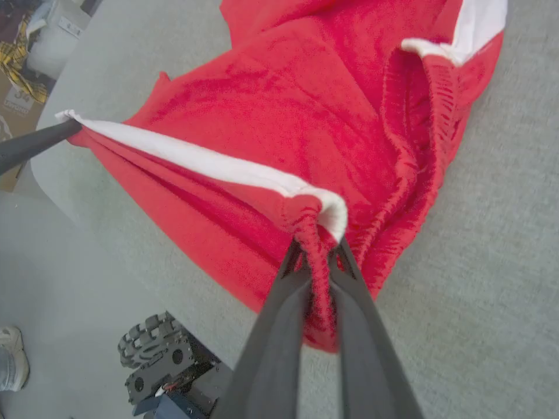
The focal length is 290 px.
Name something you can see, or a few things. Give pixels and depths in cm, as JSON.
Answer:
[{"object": "garment", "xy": [285, 116], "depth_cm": 21.3}]

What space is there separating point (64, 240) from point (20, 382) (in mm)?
486

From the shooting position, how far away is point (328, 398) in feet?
0.59

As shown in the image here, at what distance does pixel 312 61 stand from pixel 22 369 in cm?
135.1

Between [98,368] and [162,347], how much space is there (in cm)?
48.2

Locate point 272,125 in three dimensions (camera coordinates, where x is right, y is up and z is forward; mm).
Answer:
(-5, 63, 218)

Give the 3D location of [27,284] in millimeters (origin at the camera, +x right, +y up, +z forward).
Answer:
(-961, -289, 1160)

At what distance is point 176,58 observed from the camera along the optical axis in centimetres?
32.2

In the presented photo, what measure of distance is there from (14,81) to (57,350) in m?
1.03

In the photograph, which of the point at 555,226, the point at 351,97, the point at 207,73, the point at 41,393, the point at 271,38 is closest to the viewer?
the point at 555,226

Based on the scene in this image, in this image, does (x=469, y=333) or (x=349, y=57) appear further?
(x=349, y=57)

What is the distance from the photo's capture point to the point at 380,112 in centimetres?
17.6

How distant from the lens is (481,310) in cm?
13.7

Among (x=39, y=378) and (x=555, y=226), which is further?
(x=39, y=378)

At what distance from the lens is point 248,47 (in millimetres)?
224

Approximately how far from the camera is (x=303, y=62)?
20.8 centimetres

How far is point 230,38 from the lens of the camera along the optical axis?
280 millimetres

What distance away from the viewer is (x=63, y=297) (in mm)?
1007
